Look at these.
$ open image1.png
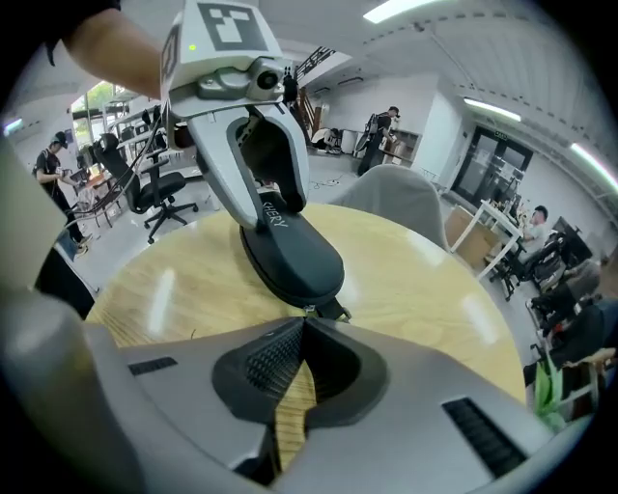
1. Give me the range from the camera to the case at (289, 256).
That's 10.4 centimetres.
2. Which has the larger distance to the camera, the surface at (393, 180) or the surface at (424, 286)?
Probably the surface at (393, 180).
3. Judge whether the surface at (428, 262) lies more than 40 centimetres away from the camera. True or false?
False.
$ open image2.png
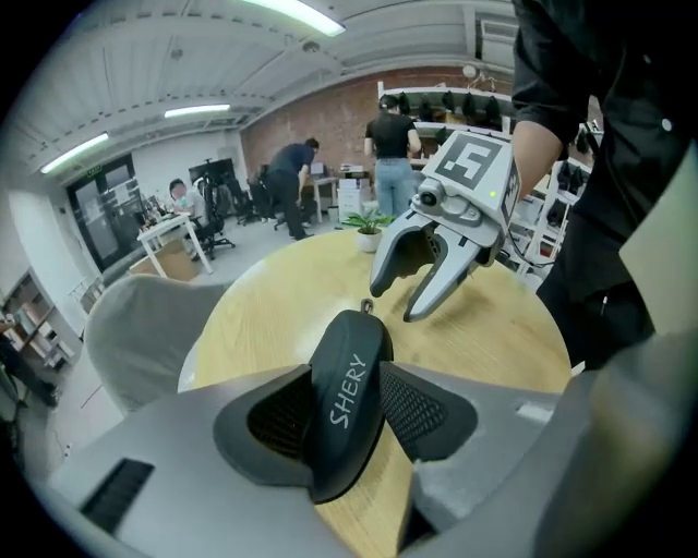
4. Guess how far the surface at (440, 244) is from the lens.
Around 15.3 centimetres.
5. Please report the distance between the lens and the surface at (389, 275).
It's 19.1 centimetres away.
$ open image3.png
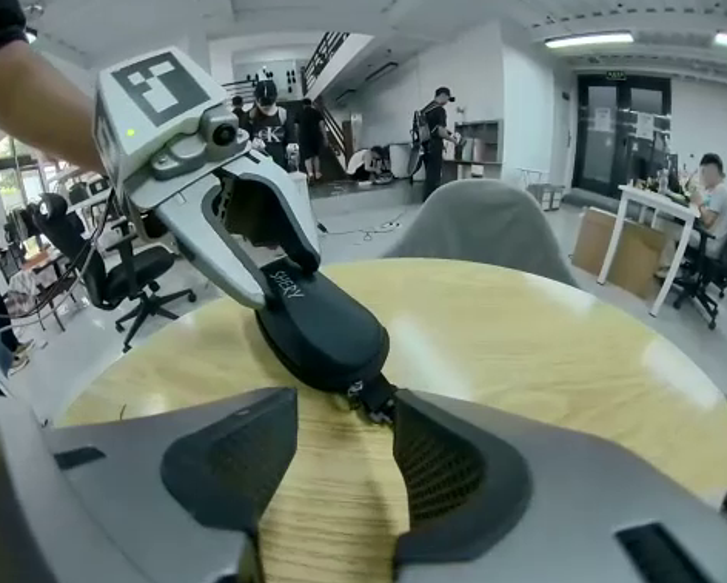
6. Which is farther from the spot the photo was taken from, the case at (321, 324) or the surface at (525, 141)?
The surface at (525, 141) lies farther out.
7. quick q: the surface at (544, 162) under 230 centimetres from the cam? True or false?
False.
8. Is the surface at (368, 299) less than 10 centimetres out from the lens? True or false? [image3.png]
False.
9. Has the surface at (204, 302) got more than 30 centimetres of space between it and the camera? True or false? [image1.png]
False.
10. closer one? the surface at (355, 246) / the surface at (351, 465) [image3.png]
The surface at (351, 465) is the nearer one.
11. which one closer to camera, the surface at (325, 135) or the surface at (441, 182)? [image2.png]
That would be the surface at (441, 182).
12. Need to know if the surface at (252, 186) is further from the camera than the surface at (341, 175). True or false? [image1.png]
False.
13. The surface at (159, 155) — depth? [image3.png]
About 10.4 centimetres from the camera.
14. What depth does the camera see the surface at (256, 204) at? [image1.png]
10.7 centimetres.
